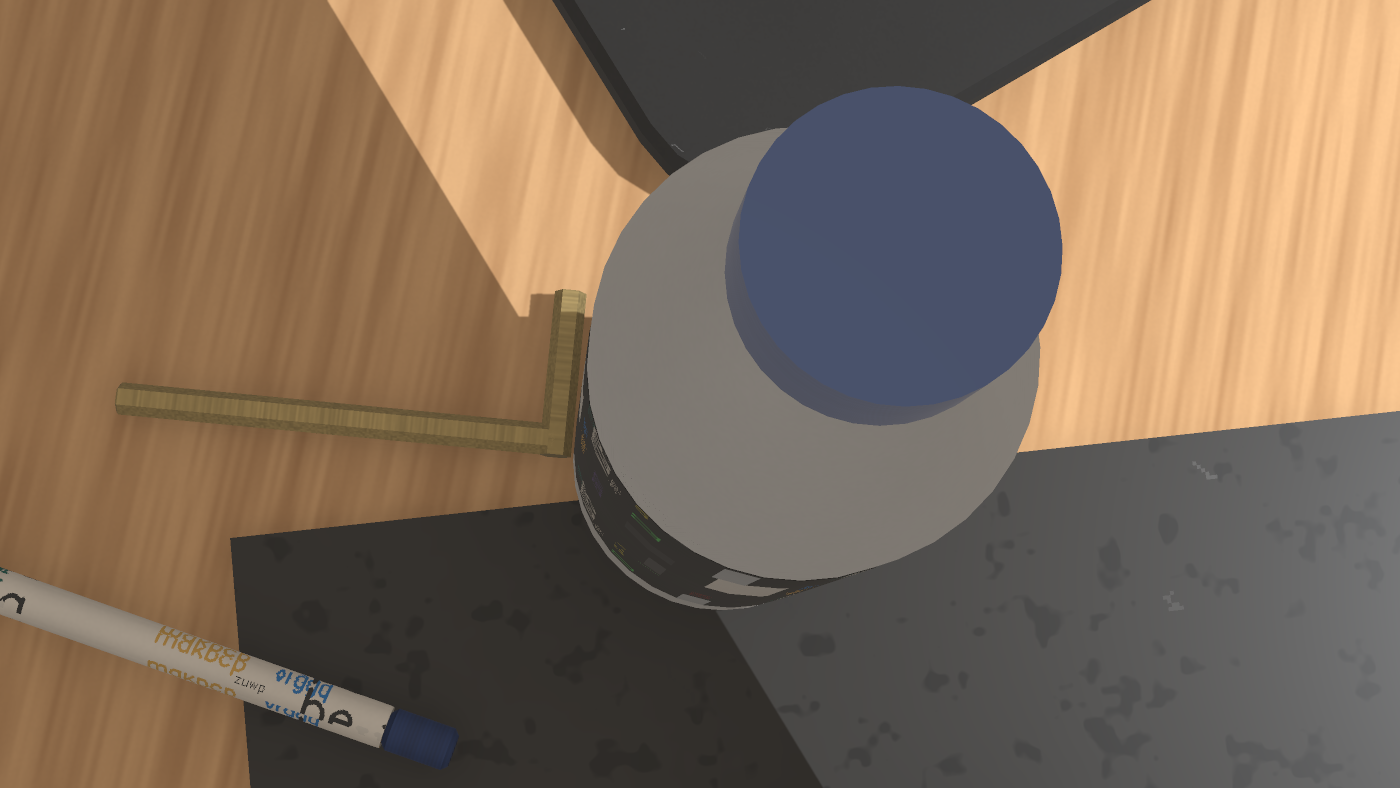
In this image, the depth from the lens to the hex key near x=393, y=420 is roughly 33.5 centimeters.
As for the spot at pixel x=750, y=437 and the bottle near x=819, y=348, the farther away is the spot at pixel x=750, y=437.
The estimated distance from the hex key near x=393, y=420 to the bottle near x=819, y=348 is 17.9 centimeters.
